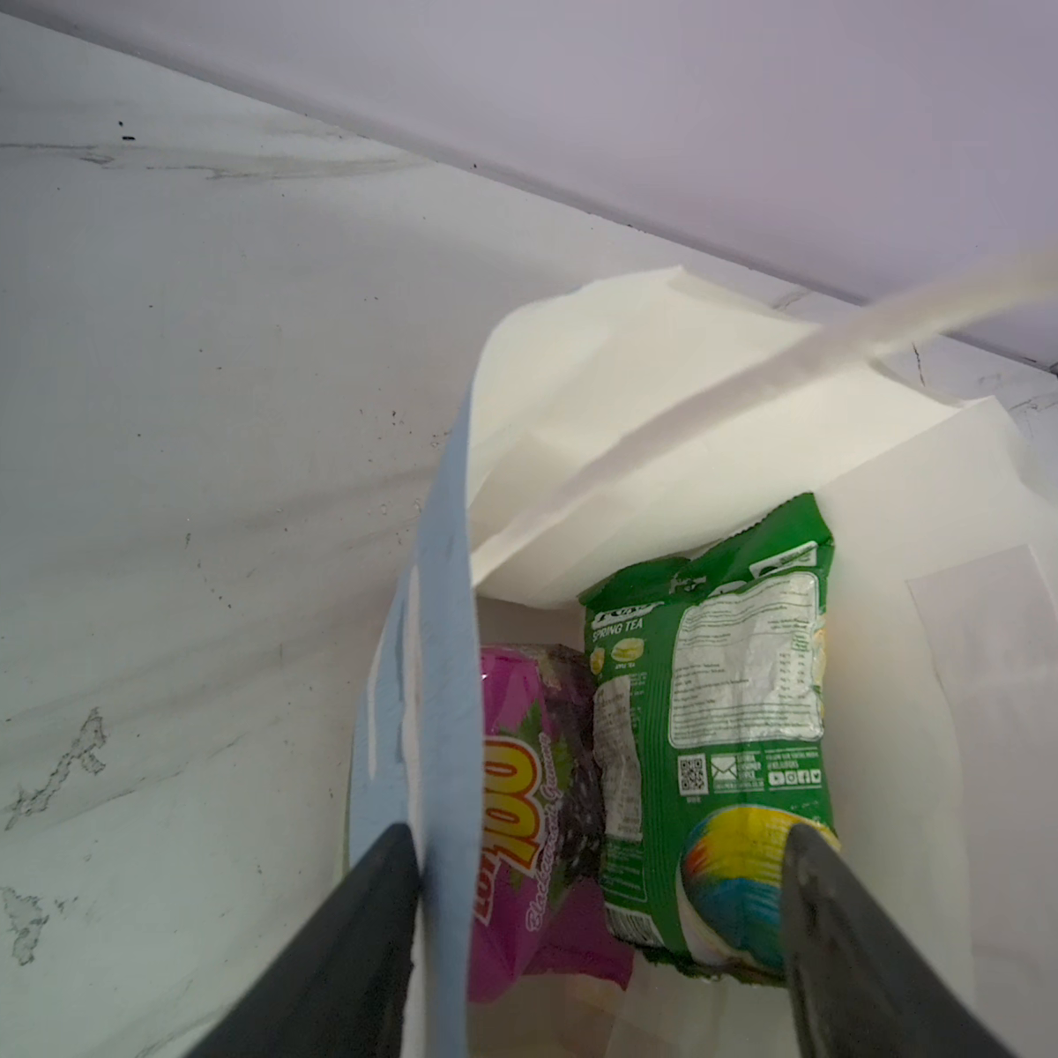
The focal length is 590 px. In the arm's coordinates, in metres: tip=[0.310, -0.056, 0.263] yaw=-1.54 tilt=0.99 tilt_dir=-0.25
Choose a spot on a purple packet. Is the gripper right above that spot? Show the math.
Purple packet: at (542, 931)
Going straight down, the gripper lands at: (406, 851)
Error right in the image ≈ 0.056 m
Error up in the image ≈ -0.030 m
Image right, in the arm's axes = (cos(yaw), sin(yaw)) = (cos(-1.54), sin(-1.54)) = (0.031, -1.000)
Image up, in the arm's axes = (-sin(yaw), cos(yaw)) = (1.000, 0.031)
Move = error right × image right + error up × image up = 0.056 × (0.031, -1.000) + (-0.030) × (1.000, 0.031) = (-0.028, -0.057) m
Goal = tip + move = (0.310, -0.056) + (-0.028, -0.057) = (0.282, -0.113) m
Distance to move = √((-0.028)² + (-0.057)²) = 0.064 m
Lined up (within 0.02 m)? 0.064 ≥ 0.02, so no
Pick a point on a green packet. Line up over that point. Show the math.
Green packet: at (677, 787)
Going straight down, the gripper lands at: (406, 851)
Error right in the image ≈ 0.090 m
Error up in the image ≈ 0.022 m
Image right, in the arm's axes = (cos(yaw), sin(yaw)) = (cos(-1.54), sin(-1.54)) = (0.031, -1.000)
Image up, in the arm's axes = (-sin(yaw), cos(yaw)) = (1.000, 0.031)
Move = error right × image right + error up × image up = 0.090 × (0.031, -1.000) + 0.022 × (1.000, 0.031) = (0.025, -0.089) m
Goal = tip + move = (0.310, -0.056) + (0.025, -0.089) = (0.335, -0.145) m
Distance to move = √(0.025² + (-0.089)²) = 0.092 m
Lined up to begin with (within 0.02 m)? 0.092 ≥ 0.02, so no
